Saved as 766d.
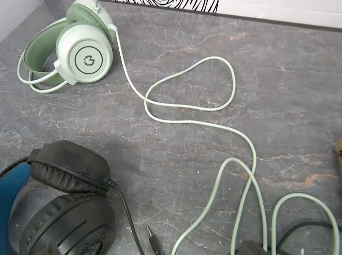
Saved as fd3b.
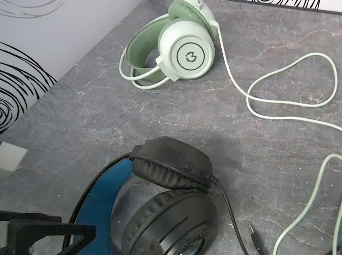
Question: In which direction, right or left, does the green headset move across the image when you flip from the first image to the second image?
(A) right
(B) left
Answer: A

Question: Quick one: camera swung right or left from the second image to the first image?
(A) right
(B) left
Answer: A

